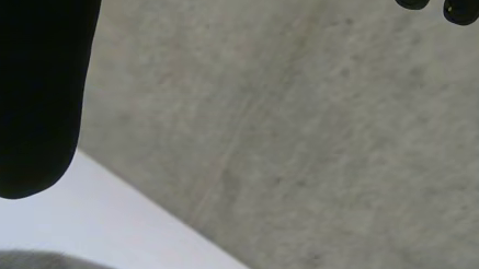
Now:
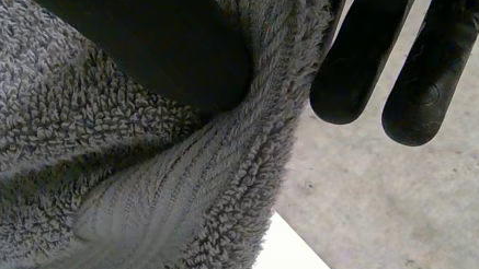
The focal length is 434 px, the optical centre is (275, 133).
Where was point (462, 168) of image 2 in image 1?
[470, 204]
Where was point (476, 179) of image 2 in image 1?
out of view
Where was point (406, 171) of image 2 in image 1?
[412, 219]
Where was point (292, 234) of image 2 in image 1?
out of view
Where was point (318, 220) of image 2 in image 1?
out of view
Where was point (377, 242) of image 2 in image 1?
out of view
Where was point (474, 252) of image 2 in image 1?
out of view
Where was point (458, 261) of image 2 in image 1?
out of view
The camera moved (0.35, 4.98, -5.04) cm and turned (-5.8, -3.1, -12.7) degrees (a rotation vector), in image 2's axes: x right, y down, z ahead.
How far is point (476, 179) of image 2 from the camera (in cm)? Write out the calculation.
Match in image 1: out of view, so can't triangulate
Depth by eye: about 65.9 cm
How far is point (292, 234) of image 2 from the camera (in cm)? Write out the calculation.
Match in image 1: out of view, so can't triangulate
Depth by eye: about 74.1 cm
